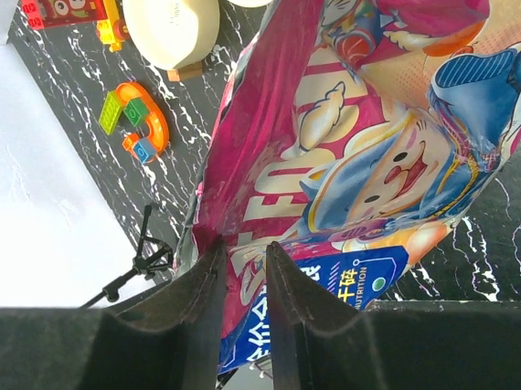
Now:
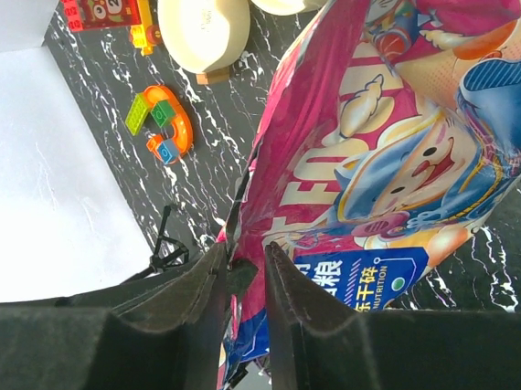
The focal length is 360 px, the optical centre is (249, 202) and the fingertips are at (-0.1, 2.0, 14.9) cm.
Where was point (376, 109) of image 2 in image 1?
[339, 118]
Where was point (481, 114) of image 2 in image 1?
[454, 111]
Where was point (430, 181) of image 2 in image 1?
[407, 188]
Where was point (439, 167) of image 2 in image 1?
[412, 172]
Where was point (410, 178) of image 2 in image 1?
[383, 185]
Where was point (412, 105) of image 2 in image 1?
[379, 111]
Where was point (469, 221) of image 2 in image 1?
[448, 217]
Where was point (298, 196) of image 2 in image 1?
[263, 211]
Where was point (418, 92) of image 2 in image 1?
[385, 97]
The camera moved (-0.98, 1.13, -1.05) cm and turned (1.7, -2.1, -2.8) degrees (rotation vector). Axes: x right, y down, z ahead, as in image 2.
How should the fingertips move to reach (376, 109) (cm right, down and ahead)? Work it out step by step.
Same point in image 1: (339, 118)
Lens distortion: small
Without the rotation = (339, 118) rotated by (-1.7, 2.1, 2.8) degrees = (356, 133)
Parallax in y = 133 - 109 = 24 px
Pixels from centre = 133 - 202 = -69 px
Depth = (focal length * move down - pixels from centre * move ahead) / parallax = (360 * 1.13 - (-69) * (-1.05)) / 24 = (406.8 - 72.45) / 24 = 334.35 / 24 = 13.9 cm
Right of the camera = (x - centre x) * depth / focal length = (376 - 249) * 13.9 / 360 = 4.9 cm
Down from the camera = (y - centre y) * depth / focal length = (109 - 202) * 13.9 / 360 = -3.6 cm
From the fingertips = (right, down, depth) - fingertips = (4.9, -3.6, 13.9) - (-0.1, 2.0, 14.9) = (5.0, -5.6, -1.0) cm
Is that point where the fingertips would close? no
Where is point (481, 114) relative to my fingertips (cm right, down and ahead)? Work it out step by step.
Same point in image 1: (454, 111)
Lens distortion: small
Without the rotation = (454, 111) rotated by (-1.7, 2.1, 2.8) degrees = (474, 131)
Parallax in y = 131 - 114 = 17 px
Pixels from centre = 131 - 202 = -71 px
Depth = (focal length * move down - pixels from centre * move ahead) / parallax = (360 * 1.13 - (-71) * (-1.05)) / 17 = (406.8 - 74.55) / 17 = 332.25 / 17 = 19.5 cm
Right of the camera ≈ 12.8 cm
Down from the camera ≈ -4.8 cm
From the fingertips = (right, down, depth) - fingertips = (12.8, -4.8, 19.5) - (-0.1, 2.0, 14.9) = (12.9, -6.8, 4.6) cm
Is that point where the fingertips would close? no
